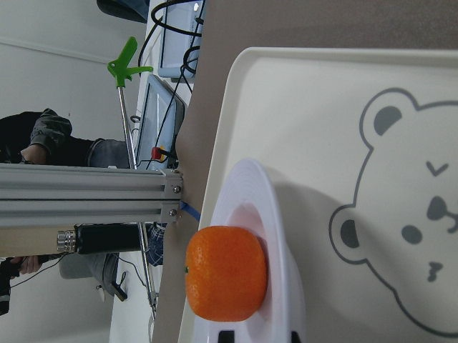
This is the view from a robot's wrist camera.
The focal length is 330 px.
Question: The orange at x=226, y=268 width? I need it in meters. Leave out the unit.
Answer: 0.050

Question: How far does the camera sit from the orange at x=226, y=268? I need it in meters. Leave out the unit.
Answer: 0.194

